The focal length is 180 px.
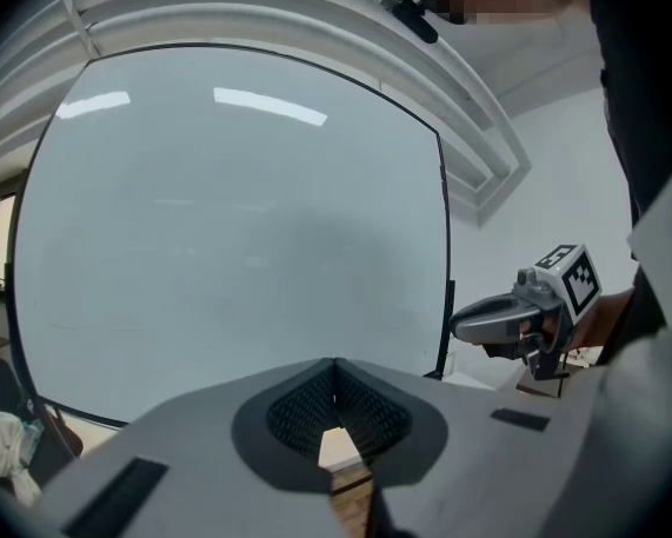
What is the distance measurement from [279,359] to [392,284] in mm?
304

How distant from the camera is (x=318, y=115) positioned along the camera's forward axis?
331mm

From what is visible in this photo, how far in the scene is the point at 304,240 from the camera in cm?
32.4

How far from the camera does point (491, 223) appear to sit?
1189 millimetres

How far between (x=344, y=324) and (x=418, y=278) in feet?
0.830

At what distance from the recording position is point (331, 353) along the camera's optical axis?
1.153 ft

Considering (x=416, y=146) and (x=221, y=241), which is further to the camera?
(x=416, y=146)

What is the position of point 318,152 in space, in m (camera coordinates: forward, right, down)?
(0.334, -0.035, -0.245)

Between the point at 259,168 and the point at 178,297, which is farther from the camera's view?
the point at 259,168

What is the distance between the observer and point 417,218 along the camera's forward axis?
0.468m

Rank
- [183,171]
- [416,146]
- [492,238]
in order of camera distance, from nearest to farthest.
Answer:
1. [183,171]
2. [416,146]
3. [492,238]

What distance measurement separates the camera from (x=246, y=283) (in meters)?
0.278

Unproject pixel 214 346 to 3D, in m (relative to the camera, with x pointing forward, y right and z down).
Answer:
(0.252, -0.207, 0.133)

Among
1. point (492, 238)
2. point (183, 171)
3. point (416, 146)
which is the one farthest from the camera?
point (492, 238)

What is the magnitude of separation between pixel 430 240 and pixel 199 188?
0.571m

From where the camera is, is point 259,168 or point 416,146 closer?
point 259,168

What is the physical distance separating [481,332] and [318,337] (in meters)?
0.274

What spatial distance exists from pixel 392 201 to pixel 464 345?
4.437 feet

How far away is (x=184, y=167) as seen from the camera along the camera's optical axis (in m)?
0.222

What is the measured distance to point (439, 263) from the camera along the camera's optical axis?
20.39 inches

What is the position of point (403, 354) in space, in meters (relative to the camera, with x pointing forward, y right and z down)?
(0.451, 0.189, 0.239)

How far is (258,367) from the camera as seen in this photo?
0.936 feet

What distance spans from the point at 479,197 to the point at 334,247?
168.5cm
